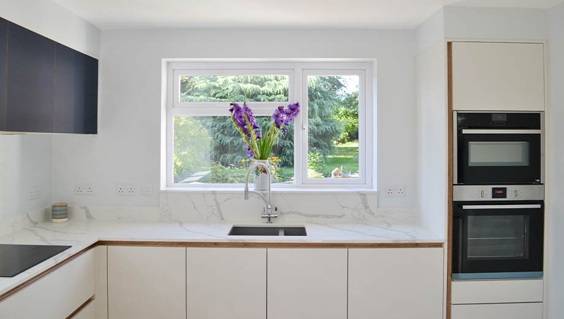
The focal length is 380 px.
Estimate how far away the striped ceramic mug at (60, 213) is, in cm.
276.4
